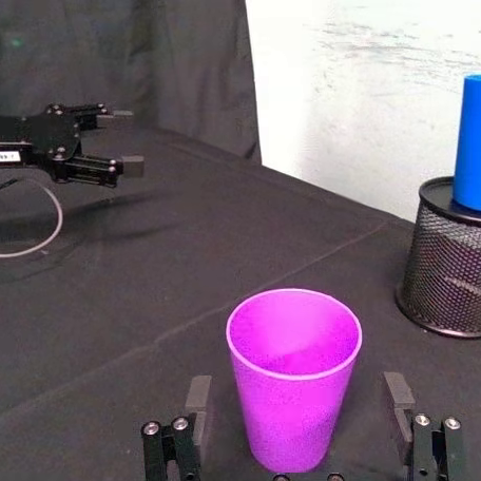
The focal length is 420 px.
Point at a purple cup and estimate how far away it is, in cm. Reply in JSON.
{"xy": [294, 338], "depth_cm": 22.9}
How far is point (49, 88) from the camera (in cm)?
73.9
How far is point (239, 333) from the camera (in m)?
0.206
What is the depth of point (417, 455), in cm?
12.8
